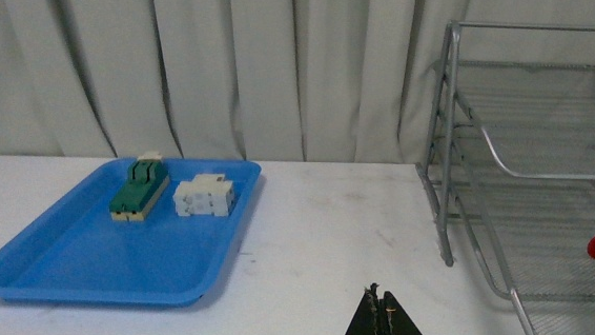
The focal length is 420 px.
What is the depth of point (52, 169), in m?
0.729
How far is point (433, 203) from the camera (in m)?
0.630
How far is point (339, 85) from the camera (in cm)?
68.1
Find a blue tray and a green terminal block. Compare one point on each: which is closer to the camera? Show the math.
Blue tray: pixel (76, 256), depth ≈ 52.9 cm
Green terminal block: pixel (131, 203), depth ≈ 59.4 cm
Compare the depths: 52.9 < 59.4
Closer to the camera: blue tray
